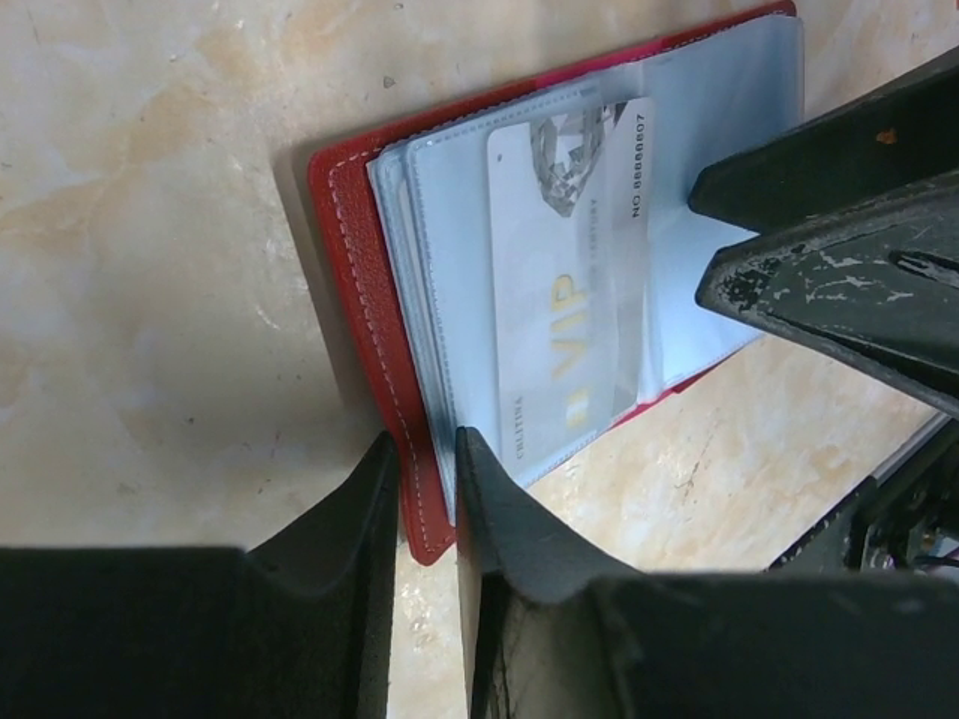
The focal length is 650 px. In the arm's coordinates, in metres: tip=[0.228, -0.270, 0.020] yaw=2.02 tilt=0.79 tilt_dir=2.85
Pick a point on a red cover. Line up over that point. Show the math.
Red cover: at (361, 286)
Spot straight below the gripper: (427, 442)
Offset right in the picture ≈ -0.016 m
Offset up in the picture ≈ 0.039 m
Picture right, in the arm's axes = (cos(yaw), sin(yaw)) = (cos(2.02), sin(2.02)) = (-0.434, 0.901)
Picture up, in the arm's axes = (-sin(yaw), cos(yaw)) = (-0.901, -0.434)
Move = offset right × picture right + offset up × picture up = -0.016 × (-0.434, 0.901) + 0.039 × (-0.901, -0.434) = (-0.028, -0.031) m
Target = tip + move = (0.228, -0.270) + (-0.028, -0.031) = (0.200, -0.301) m
Distance to move = √((-0.028)² + (-0.031)²) = 0.042 m
Lined up already (within 0.02 m)? 0.042 ≥ 0.02, so no
